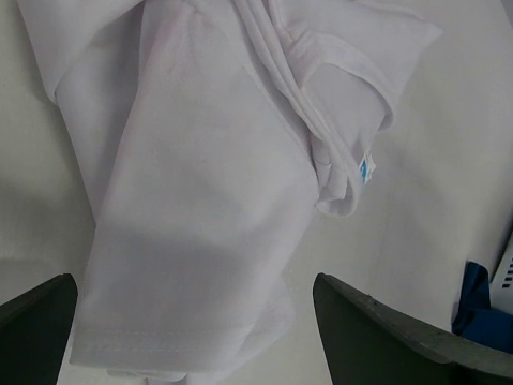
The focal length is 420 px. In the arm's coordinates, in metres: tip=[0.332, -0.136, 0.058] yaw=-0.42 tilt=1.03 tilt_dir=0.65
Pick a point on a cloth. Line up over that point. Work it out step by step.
Cloth: at (224, 100)
Going straight down, the gripper lands at: (166, 279)
Error right in the image ≈ 0.019 m
Error up in the image ≈ 0.070 m
Image right, in the arm's axes = (cos(yaw), sin(yaw)) = (cos(-0.42), sin(-0.42)) = (0.913, -0.408)
Image up, in the arm's axes = (-sin(yaw), cos(yaw)) = (0.408, 0.913)
Move = error right * image right + error up * image up = 0.019 * (0.913, -0.408) + 0.070 * (0.408, 0.913) = (0.046, 0.056) m
Goal = tip + move = (0.332, -0.136) + (0.046, 0.056) = (0.378, -0.080) m
Distance to move = sqrt(0.046^2 + 0.056^2) = 0.072 m
Lined up already (within 0.02 m)? 0.072 >= 0.02, so no
